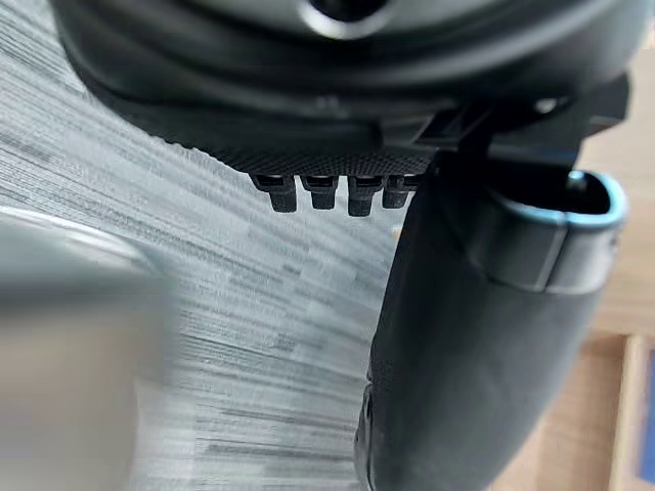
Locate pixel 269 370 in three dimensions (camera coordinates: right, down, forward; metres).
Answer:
(-0.155, 0.241, 0.668)

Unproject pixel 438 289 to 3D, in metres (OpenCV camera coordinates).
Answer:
(0.018, 0.005, 0.055)

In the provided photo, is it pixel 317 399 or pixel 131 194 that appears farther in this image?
pixel 317 399

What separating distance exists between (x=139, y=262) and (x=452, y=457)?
0.587 metres

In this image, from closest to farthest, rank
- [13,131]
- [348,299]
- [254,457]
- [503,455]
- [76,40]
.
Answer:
[76,40], [503,455], [13,131], [254,457], [348,299]

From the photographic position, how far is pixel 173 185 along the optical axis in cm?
55.3

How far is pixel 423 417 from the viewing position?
0.213 feet

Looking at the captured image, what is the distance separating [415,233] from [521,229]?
1.8 cm

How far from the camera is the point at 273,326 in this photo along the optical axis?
67.3cm

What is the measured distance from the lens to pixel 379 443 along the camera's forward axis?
7.6cm

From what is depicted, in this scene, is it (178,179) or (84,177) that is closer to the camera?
(84,177)

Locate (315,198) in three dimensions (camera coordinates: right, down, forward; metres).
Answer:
(-0.016, -0.039, 0.192)

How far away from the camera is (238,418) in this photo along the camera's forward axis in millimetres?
627

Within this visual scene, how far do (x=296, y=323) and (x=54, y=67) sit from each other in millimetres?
605

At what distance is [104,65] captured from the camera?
44mm

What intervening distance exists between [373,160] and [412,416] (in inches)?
2.19

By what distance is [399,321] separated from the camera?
0.063 metres

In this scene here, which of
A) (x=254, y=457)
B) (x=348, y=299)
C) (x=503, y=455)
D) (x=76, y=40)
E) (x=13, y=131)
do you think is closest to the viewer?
(x=76, y=40)

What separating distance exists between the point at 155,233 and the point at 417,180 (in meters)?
0.557

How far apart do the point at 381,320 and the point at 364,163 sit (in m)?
0.037

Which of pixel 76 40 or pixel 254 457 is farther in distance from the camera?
pixel 254 457

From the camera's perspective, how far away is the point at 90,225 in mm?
482

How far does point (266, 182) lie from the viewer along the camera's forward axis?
0.118m
